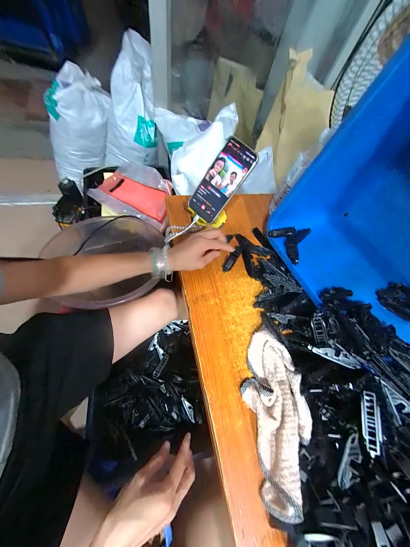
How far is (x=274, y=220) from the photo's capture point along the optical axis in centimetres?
40.0

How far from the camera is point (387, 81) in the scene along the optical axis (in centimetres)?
23.2

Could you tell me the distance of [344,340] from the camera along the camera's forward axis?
0.32 metres

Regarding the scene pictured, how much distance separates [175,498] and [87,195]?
997 millimetres

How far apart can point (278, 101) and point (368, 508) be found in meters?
1.25

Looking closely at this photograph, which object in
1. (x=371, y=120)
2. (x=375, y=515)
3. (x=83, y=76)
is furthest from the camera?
(x=83, y=76)

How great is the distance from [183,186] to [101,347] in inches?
19.75

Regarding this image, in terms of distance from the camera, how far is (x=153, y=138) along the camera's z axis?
899 millimetres

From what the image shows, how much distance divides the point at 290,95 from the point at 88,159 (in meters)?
1.04

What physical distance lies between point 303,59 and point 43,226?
1.64 meters

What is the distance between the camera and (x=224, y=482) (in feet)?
0.82

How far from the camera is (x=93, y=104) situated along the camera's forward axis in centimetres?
86.1

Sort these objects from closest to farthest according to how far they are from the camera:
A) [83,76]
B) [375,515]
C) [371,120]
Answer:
[375,515] → [371,120] → [83,76]

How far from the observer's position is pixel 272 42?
3.626ft

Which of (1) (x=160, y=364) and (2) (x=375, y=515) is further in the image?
(1) (x=160, y=364)

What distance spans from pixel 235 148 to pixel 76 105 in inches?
37.10

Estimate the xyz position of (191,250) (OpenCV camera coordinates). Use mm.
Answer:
(-25, -43, 339)

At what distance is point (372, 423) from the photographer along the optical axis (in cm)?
25.8

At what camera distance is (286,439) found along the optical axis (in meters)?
0.26

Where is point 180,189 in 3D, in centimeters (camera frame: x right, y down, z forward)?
(-7.6, -26.4, 56.9)

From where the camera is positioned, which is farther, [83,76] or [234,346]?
[83,76]

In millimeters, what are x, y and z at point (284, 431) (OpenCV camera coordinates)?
(118, 234, 269)

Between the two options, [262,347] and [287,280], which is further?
[287,280]
